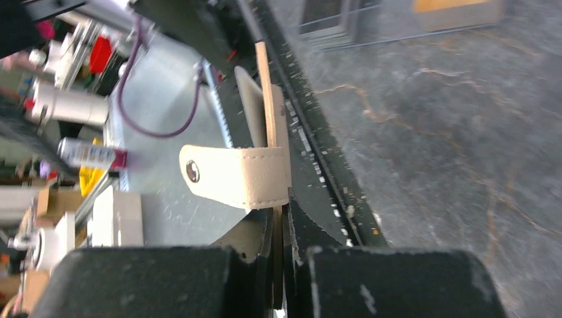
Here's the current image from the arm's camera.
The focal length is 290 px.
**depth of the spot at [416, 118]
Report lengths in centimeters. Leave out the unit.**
27.2

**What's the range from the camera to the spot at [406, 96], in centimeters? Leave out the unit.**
28.2

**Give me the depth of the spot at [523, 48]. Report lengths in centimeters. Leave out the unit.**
22.5

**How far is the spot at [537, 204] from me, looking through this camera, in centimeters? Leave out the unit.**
20.7

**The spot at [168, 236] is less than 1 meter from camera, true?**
yep

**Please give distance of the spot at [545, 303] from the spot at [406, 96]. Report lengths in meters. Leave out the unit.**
0.189

